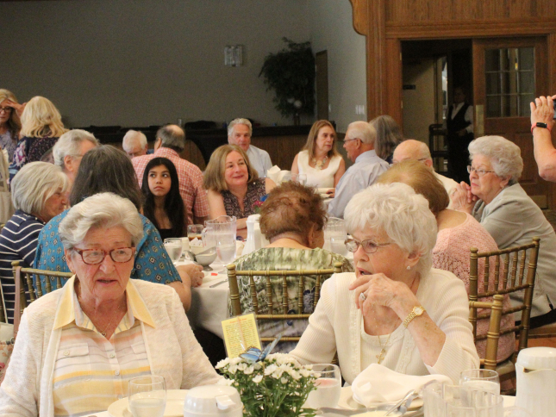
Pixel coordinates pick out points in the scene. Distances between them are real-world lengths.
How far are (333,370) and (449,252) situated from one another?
4.85 feet

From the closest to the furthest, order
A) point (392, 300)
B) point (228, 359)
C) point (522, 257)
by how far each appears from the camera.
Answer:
point (228, 359), point (392, 300), point (522, 257)

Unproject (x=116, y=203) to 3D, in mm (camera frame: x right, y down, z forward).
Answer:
(-483, -14, 2247)

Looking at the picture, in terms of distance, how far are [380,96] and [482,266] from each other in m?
7.17

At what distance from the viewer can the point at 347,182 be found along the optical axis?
5.86 m

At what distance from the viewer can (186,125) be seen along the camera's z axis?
47.6ft

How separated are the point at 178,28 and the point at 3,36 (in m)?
3.45

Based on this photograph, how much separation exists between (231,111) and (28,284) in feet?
41.4

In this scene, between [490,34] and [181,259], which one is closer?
[181,259]

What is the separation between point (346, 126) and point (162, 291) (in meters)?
10.0

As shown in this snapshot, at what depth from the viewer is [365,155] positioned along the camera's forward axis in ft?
20.9

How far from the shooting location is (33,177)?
348 cm

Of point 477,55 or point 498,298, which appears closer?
point 498,298

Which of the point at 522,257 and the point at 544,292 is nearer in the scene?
the point at 522,257

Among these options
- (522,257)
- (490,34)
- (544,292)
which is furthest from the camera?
(490,34)

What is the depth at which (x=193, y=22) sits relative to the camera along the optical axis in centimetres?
1501

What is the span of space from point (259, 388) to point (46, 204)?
7.64ft

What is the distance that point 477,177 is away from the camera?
13.0ft

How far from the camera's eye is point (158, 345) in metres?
2.17

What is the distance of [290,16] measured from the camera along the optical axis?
15165mm

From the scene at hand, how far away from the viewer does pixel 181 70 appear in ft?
49.6

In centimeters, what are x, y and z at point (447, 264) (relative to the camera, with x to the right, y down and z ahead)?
(68, 23, 307)

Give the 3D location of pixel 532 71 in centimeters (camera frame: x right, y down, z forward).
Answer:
(340, -184, 1026)
